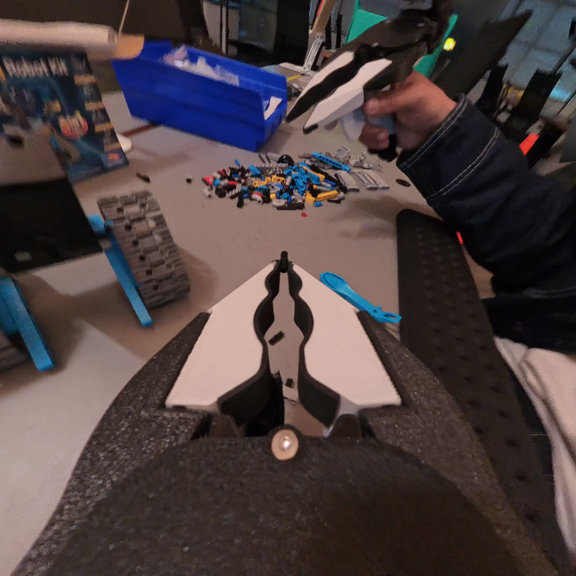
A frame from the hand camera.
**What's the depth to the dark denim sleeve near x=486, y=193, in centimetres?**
32.2 centimetres.

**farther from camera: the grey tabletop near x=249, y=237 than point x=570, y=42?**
No.

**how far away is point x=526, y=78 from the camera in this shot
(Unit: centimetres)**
424.8 centimetres.

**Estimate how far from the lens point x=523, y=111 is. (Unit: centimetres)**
254.7 centimetres.

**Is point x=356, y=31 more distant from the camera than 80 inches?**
No.

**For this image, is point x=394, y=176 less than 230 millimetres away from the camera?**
No.

